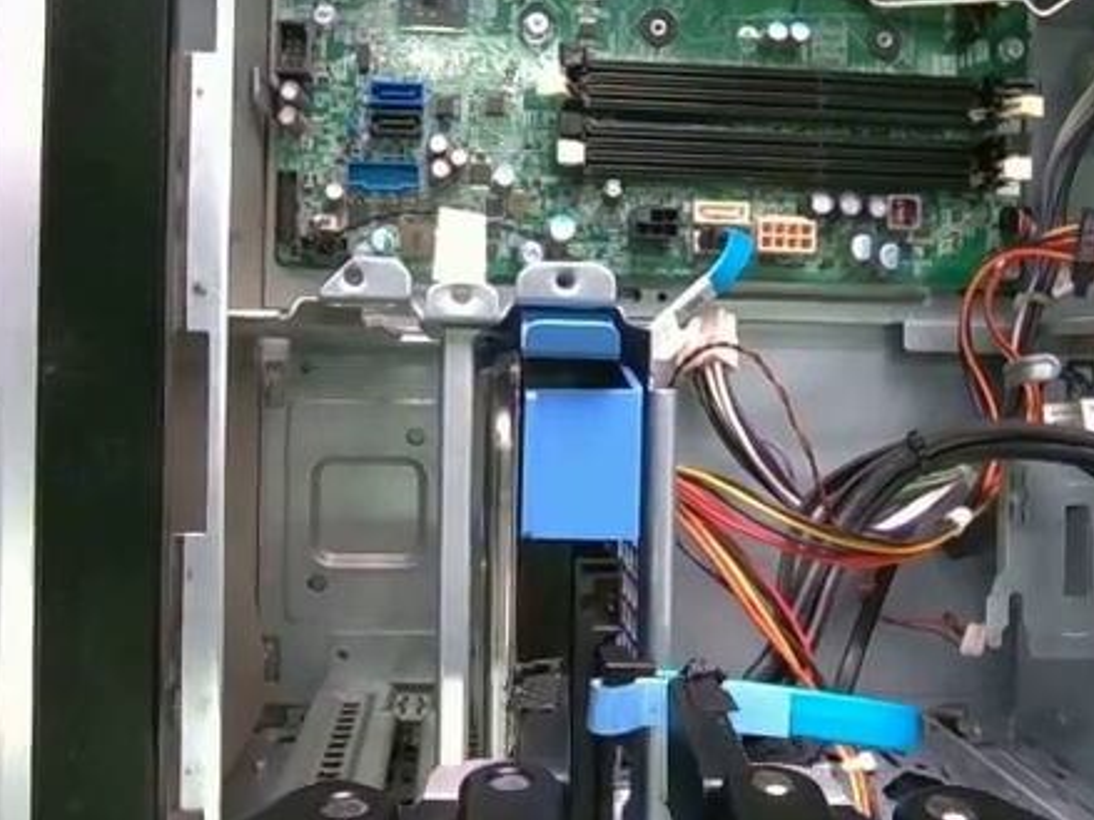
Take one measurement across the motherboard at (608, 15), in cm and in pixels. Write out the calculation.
True size: about 24.3 cm
Endpoints: (278, 12), (1026, 19)
Apparent size = sqrt((1026 - 278)^2 + (19 - 12)^2) = 748 px
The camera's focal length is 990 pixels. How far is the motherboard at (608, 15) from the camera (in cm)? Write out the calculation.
Distance from the camera = focal length * true size / apparent size = 990 * 24.3 / 748 = 32.2 cm
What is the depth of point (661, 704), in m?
0.17
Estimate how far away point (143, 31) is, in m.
0.15
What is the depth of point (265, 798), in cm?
23.7
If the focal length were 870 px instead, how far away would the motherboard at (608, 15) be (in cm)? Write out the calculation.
Distance from the camera = focal length * true size / apparent size = 870 * 24.3 / 748 = 28.3 cm
